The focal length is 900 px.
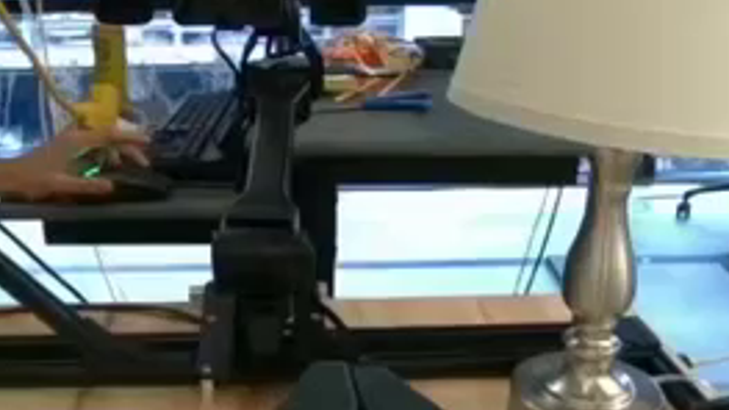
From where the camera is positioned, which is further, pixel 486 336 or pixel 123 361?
pixel 486 336

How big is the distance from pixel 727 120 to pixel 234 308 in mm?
444

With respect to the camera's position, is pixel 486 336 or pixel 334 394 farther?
pixel 486 336

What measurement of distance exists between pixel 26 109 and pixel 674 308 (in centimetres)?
248.6

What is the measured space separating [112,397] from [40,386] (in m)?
0.074

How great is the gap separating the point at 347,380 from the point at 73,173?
1.102 metres

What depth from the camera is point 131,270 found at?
1093mm

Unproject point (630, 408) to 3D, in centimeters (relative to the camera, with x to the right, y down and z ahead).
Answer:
(21.4, 16.7, 75.2)

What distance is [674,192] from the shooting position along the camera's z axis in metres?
3.919

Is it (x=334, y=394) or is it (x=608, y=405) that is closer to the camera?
(x=334, y=394)

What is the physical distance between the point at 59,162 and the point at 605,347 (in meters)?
0.754

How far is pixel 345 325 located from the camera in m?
0.895

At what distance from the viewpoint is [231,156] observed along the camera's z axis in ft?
3.820

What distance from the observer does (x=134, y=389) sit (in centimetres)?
80.6

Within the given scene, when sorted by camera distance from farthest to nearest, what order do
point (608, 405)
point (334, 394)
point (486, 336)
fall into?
point (486, 336)
point (608, 405)
point (334, 394)

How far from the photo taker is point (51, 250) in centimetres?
110.5

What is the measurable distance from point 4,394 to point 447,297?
47.7 cm

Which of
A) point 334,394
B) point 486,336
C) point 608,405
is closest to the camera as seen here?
point 334,394

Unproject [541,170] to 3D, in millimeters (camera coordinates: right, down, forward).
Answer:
(215, -41, 1145)

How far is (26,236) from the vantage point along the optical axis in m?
1.080

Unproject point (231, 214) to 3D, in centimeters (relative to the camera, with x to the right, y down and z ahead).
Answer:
(-12.0, 0.9, 79.2)

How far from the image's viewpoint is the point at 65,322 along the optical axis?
790 millimetres

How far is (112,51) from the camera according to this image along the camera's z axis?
1253 mm
